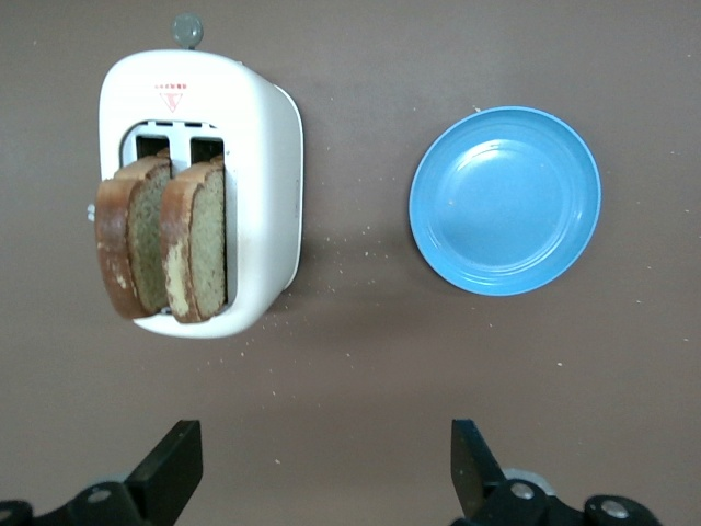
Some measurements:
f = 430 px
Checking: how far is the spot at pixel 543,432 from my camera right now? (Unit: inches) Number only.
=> 21.0
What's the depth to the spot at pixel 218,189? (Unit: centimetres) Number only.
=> 30.9
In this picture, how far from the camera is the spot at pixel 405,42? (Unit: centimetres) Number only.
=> 43.4
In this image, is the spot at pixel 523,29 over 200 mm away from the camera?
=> Yes.
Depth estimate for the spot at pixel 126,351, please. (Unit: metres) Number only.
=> 0.530
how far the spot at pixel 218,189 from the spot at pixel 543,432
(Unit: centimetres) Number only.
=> 48.6
